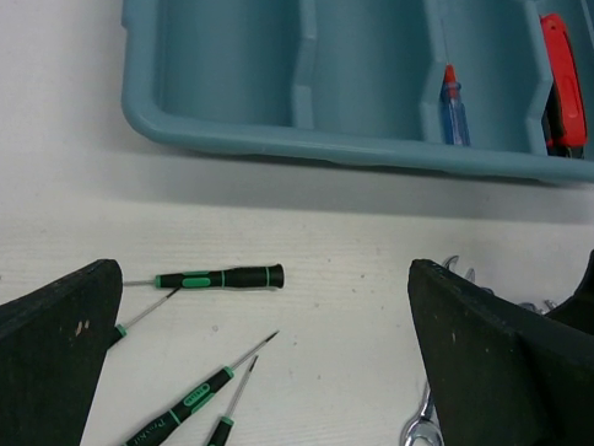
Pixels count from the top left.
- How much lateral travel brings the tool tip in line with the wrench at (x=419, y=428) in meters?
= right 0.118
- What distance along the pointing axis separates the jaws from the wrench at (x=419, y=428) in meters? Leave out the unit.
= 0.031
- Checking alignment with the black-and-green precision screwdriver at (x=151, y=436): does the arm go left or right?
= left
